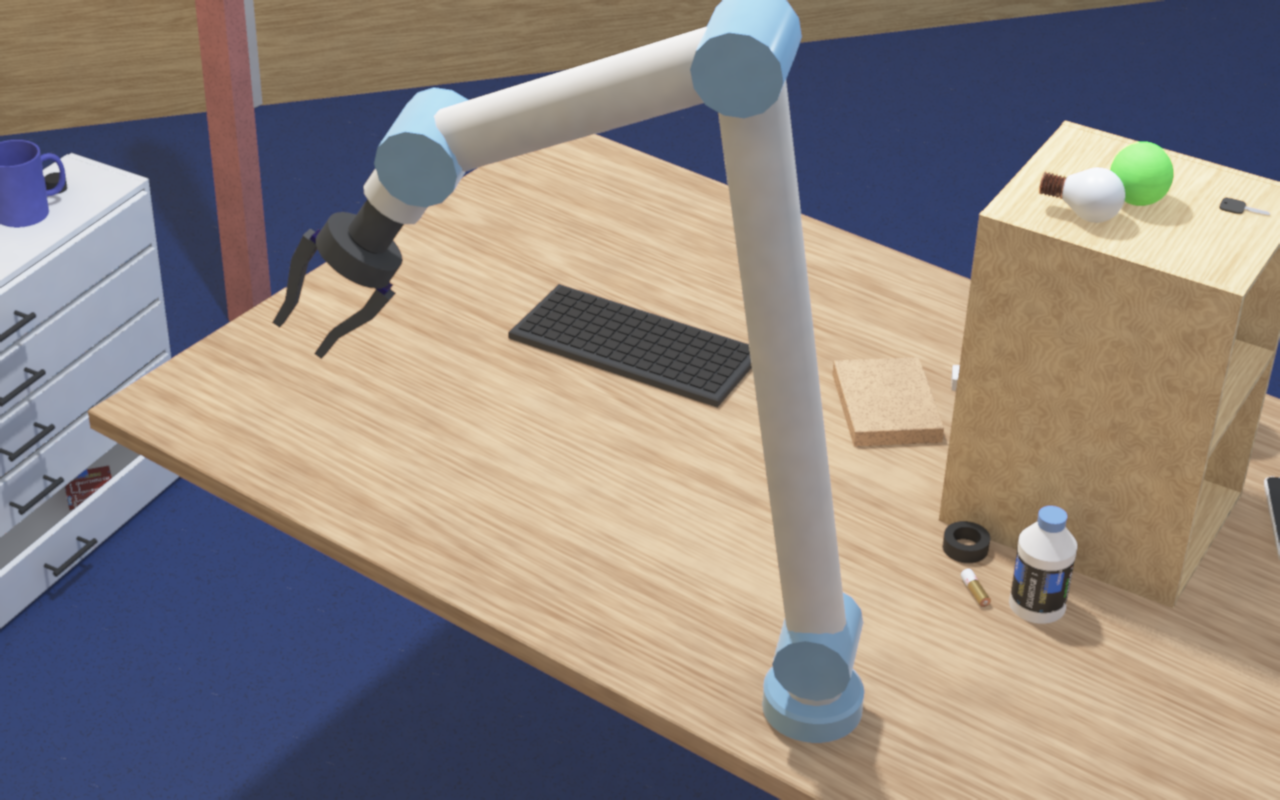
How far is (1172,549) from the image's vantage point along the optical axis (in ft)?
7.839

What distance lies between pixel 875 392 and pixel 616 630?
523 millimetres

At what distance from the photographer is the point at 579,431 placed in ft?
8.748

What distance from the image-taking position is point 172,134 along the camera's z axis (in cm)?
499.2

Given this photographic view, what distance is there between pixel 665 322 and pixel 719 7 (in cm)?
97.9

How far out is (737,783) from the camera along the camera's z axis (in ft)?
11.178

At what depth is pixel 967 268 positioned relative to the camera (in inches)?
181.68

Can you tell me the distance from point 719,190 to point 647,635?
3.101ft

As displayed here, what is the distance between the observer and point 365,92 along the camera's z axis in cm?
516.9

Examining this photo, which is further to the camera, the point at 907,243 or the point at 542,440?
the point at 907,243

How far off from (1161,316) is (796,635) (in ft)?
1.636

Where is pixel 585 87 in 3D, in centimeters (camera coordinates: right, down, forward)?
(-4.8, -27.4, 191.9)

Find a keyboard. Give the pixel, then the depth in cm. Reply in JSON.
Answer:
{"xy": [635, 344], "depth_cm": 278.9}

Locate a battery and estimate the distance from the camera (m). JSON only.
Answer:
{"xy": [975, 588], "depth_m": 2.430}

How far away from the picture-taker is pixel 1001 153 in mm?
5009

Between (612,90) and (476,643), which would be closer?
(612,90)

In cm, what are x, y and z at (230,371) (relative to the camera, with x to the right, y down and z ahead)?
(-51.4, -3.6, 275.0)

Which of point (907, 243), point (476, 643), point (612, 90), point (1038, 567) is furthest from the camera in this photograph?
point (907, 243)

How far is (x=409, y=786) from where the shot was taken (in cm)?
338.6
